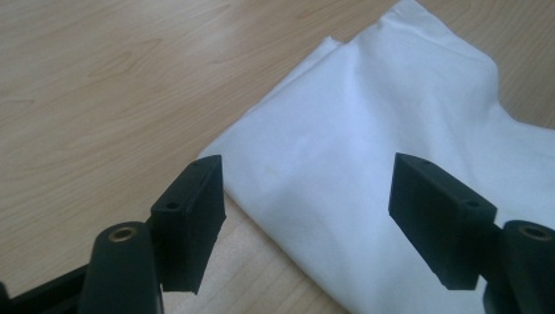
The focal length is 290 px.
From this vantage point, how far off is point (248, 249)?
approximately 15.6 cm

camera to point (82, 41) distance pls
approximately 22.9 cm

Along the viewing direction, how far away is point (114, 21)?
approximately 24.2 cm

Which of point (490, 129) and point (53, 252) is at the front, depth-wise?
point (53, 252)

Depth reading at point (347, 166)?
approximately 17.7 cm

